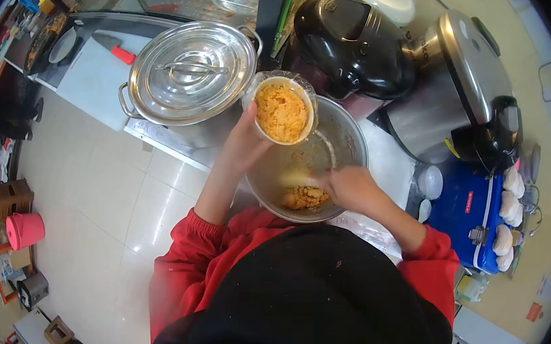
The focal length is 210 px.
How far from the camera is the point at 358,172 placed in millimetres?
319

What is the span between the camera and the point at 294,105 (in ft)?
0.929

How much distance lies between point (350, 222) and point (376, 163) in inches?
7.35

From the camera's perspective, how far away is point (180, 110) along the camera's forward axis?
0.287 meters

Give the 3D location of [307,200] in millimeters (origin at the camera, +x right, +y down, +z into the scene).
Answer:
(73, 65, 462)

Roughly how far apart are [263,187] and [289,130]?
0.177 m

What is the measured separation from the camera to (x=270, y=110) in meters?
0.281

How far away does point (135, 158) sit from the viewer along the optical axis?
3.760 feet

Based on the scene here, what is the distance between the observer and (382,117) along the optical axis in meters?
0.528

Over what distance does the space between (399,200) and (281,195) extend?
0.371 metres

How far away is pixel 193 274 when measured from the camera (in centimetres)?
27.5

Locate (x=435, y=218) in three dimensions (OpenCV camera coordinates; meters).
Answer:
(0.522, 0.143, 0.512)

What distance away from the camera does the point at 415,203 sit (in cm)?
54.3

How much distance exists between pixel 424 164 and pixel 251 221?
1.783ft

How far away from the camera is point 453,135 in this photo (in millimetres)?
310

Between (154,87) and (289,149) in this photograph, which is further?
(289,149)

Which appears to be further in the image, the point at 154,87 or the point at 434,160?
the point at 434,160

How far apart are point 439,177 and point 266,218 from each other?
56.9 centimetres

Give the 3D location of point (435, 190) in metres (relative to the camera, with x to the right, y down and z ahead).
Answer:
(0.508, 0.051, 0.510)

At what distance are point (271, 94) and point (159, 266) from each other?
0.328 m
